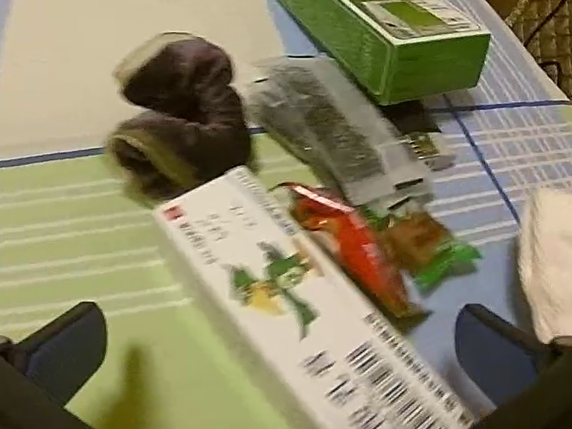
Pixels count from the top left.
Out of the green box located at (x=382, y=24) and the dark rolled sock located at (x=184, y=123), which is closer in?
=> dark rolled sock
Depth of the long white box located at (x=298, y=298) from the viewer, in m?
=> 0.173
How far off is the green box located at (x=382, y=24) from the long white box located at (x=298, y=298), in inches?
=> 5.0
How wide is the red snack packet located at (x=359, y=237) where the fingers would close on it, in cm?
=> 1.6
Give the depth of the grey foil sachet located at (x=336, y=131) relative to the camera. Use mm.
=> 228
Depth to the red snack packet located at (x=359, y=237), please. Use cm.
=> 18.9
